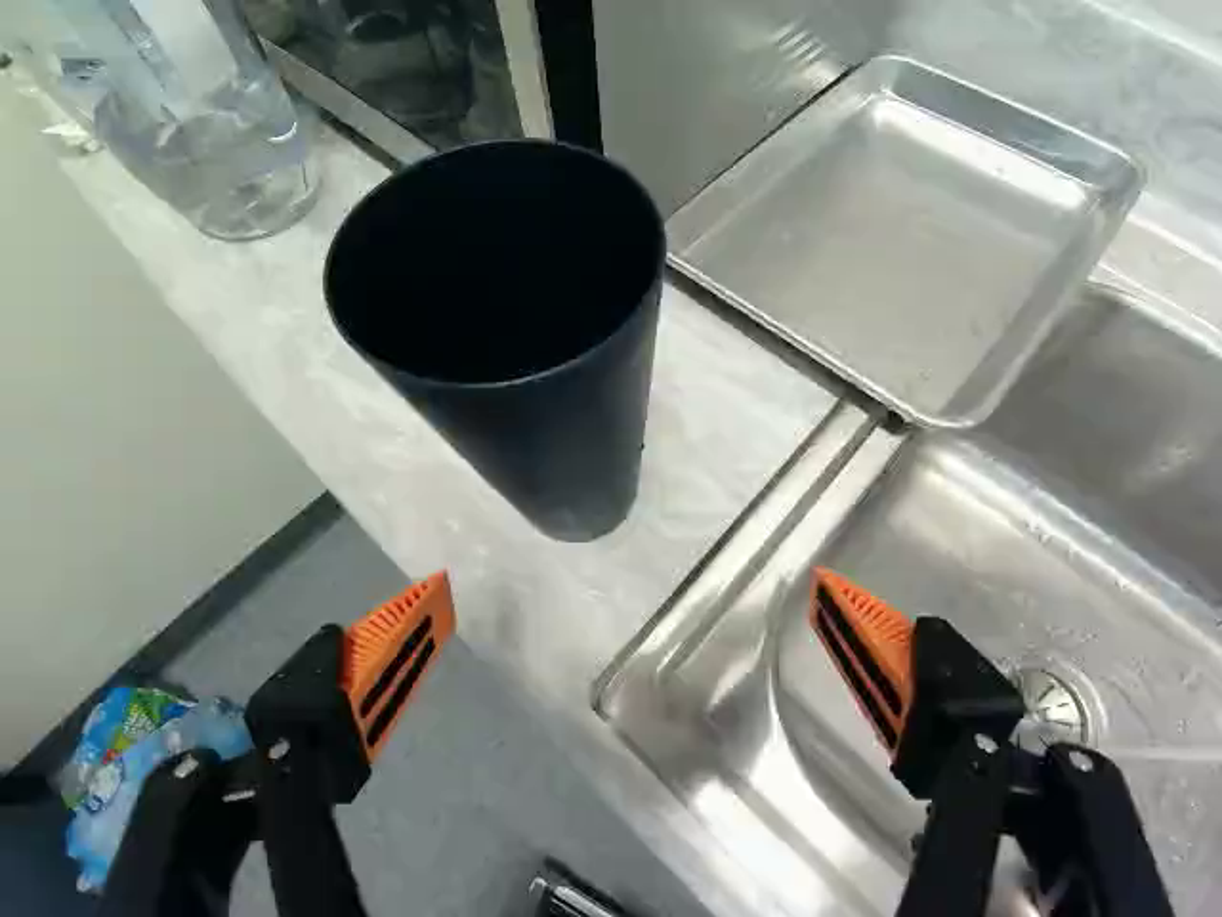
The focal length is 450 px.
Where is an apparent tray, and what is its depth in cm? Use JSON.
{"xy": [913, 228], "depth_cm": 31.9}
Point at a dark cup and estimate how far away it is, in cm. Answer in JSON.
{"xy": [493, 281], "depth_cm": 16.8}
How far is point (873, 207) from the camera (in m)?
0.33
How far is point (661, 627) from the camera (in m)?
0.23
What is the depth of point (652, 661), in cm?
22.7
